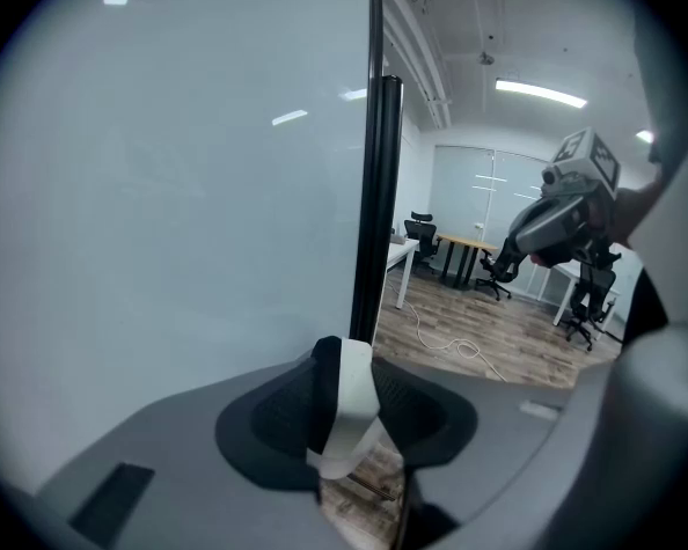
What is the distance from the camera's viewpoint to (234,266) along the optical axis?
0.060 m

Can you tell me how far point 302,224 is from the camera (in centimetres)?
8.3

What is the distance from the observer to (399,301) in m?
1.906

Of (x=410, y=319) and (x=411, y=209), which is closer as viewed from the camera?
(x=410, y=319)

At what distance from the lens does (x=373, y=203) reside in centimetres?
13.3

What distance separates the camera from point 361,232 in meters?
0.137

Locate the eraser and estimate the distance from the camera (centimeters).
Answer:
(349, 402), 8.4 centimeters

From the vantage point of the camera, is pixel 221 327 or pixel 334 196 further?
pixel 334 196

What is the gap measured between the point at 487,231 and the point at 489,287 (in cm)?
99.8

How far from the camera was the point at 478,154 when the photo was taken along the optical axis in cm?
219.2

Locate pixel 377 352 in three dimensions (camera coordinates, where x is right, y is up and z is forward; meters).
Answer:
(0.261, -0.612, 1.301)

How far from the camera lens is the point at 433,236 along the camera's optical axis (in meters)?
2.798

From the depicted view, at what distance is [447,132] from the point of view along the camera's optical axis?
230.3 cm

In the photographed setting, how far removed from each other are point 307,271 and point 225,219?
0.169ft

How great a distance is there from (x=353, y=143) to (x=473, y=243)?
2.858m

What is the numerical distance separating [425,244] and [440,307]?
1.222 metres

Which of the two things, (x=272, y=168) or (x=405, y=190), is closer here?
(x=272, y=168)

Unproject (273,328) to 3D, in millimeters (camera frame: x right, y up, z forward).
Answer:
(-36, -28, 85)
